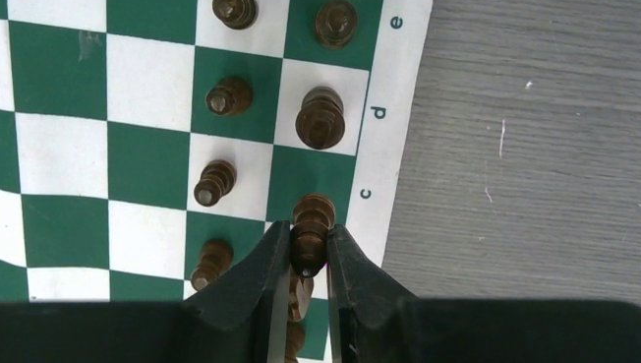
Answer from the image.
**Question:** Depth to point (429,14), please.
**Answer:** 17.2 centimeters or so.

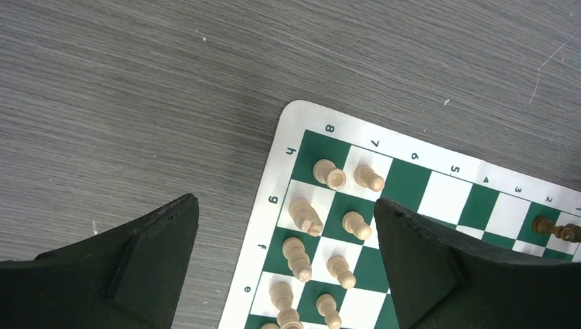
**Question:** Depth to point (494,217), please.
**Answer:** 25.8 centimeters or so.

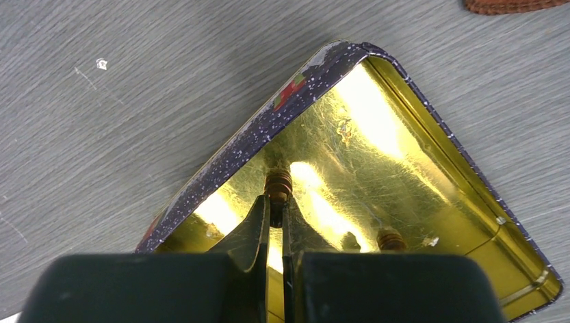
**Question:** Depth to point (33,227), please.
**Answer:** 24.8 centimeters or so.

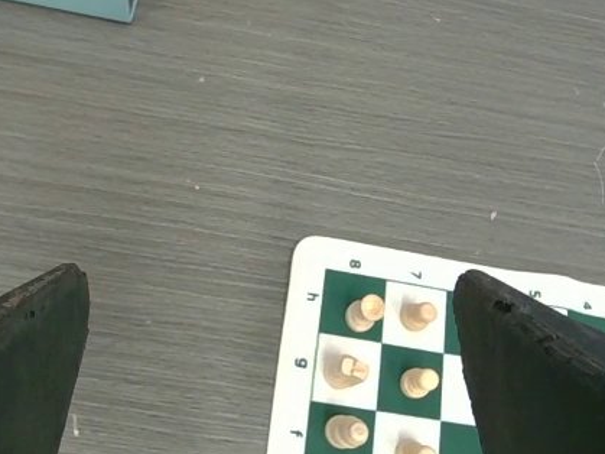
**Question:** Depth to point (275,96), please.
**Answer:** 39.4 centimeters or so.

